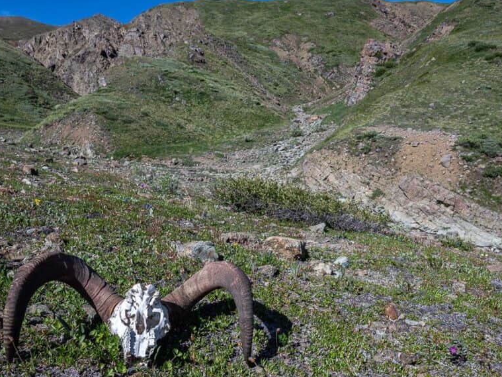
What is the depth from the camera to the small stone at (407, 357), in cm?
524.2
